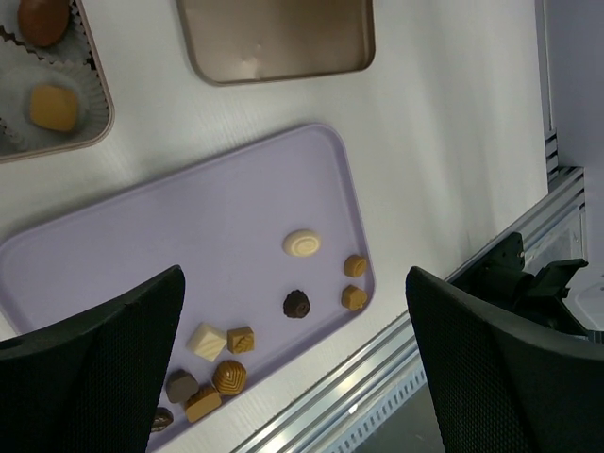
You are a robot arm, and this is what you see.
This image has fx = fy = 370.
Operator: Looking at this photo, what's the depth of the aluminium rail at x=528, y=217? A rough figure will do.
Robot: The depth is 60cm.
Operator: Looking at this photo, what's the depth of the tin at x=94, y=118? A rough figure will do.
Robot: The depth is 25cm.
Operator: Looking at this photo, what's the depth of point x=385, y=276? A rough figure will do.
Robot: The depth is 45cm.
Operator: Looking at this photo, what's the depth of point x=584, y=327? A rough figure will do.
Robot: The depth is 40cm.
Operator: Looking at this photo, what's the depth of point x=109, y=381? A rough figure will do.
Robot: The depth is 8cm.
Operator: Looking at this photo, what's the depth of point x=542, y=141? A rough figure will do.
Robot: The depth is 58cm.
